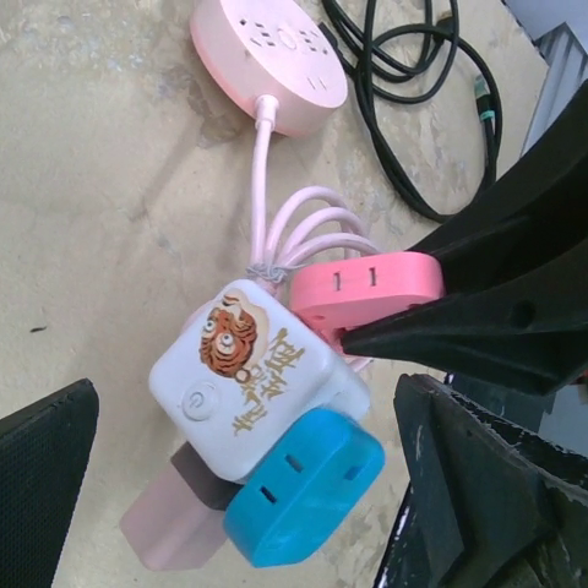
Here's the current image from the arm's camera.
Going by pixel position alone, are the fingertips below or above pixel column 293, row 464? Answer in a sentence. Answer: In the image, the fingertips are above pixel column 293, row 464.
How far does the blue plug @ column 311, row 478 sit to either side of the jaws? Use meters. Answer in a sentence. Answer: With respect to the gripper tips, the lateral displacement of the blue plug @ column 311, row 478 is 0.017m right.
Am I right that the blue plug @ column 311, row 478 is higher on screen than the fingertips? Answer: No.
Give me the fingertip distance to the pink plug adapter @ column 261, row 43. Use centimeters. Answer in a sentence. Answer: Measured at the fingertips, my distance to the pink plug adapter @ column 261, row 43 is 22.0cm.
